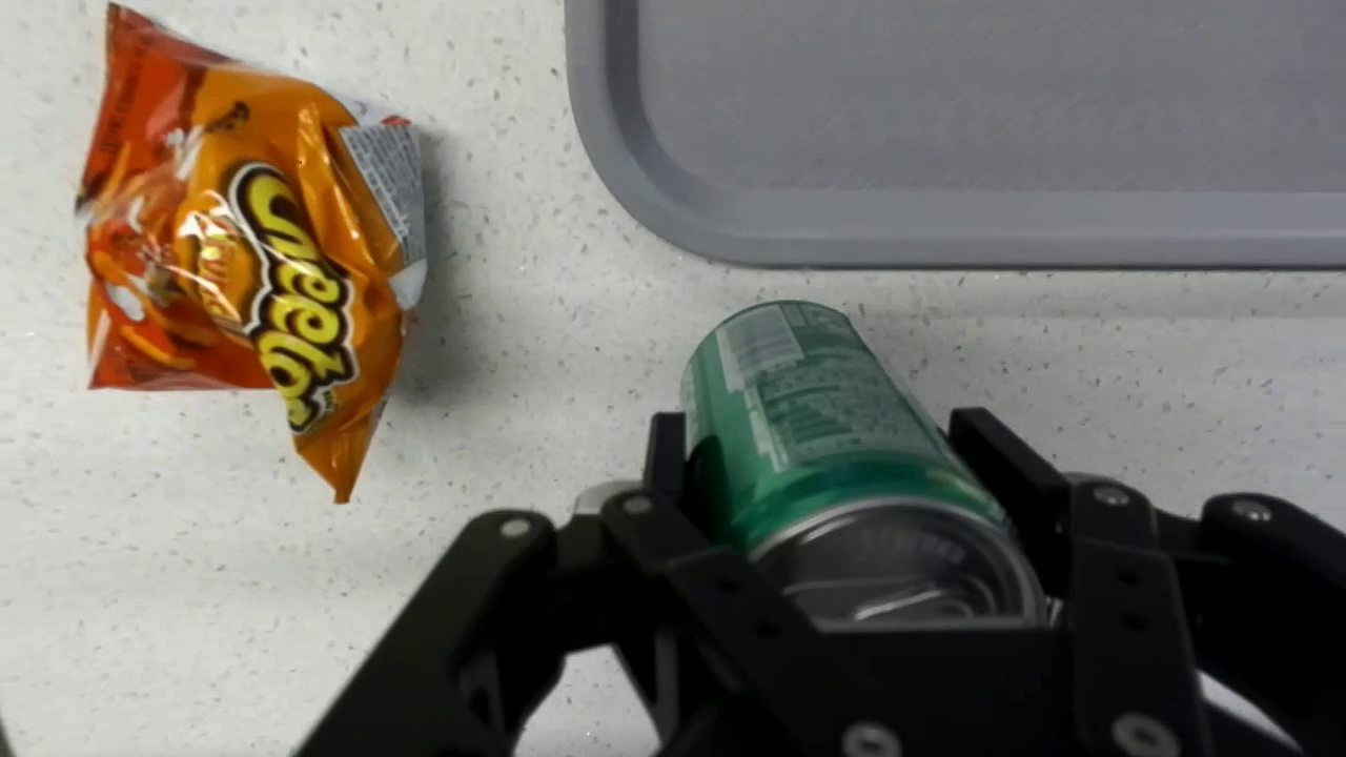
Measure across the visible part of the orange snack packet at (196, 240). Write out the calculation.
Actual size ≈ 9.2 cm
Edge pixels: (79, 194), (405, 323)
Size in pixels = √((405 − 79)² + (323 − 194)²) = 351 px
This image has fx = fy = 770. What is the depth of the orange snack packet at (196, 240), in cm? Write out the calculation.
Depth = focal length × actual size ÷ size in pixels = 770 × 9.2 ÷ 351 = 20.2 cm
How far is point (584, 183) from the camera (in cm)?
24.8
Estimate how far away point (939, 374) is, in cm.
28.1
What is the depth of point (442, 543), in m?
0.297
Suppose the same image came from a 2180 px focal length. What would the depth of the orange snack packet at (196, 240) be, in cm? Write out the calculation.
Depth = focal length × actual size ÷ size in pixels = 2180 × 9.2 ÷ 351 = 57.1 cm
